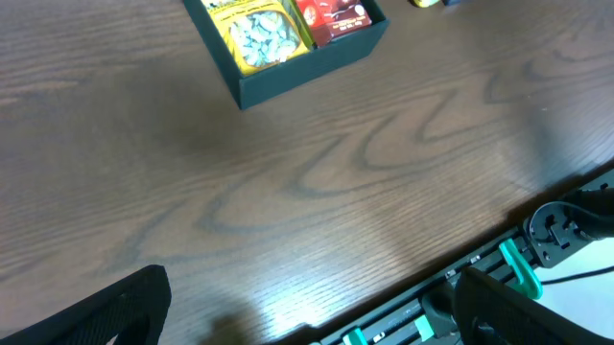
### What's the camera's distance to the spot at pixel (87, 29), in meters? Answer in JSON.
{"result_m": 0.389}

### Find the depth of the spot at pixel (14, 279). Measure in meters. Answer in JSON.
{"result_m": 0.322}

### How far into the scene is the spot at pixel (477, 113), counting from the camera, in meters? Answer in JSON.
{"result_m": 0.465}

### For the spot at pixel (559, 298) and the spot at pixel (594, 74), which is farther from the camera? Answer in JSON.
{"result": "spot at pixel (594, 74)"}

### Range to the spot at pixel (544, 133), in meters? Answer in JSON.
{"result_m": 0.480}

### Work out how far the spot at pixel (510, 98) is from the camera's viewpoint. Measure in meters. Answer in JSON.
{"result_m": 0.482}

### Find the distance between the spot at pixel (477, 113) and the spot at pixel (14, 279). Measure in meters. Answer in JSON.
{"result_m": 0.611}

